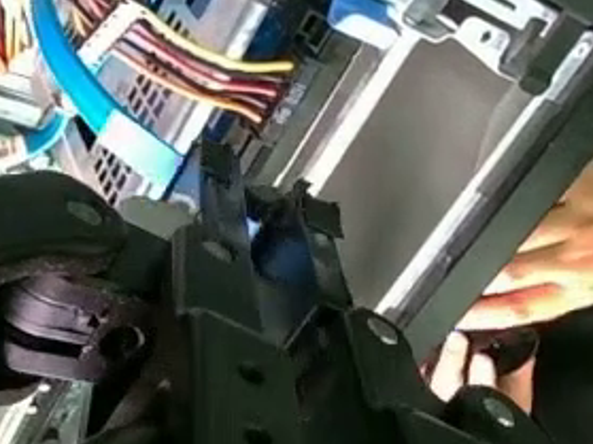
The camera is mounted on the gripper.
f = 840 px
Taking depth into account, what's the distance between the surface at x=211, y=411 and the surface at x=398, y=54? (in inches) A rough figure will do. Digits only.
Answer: 6
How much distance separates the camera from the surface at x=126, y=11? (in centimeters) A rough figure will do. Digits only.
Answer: 18
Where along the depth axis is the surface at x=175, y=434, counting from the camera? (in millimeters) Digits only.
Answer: 85
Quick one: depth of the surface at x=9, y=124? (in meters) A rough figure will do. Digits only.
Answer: 0.34
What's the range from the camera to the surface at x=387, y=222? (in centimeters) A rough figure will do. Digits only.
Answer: 29
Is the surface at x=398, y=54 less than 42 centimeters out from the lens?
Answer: Yes.
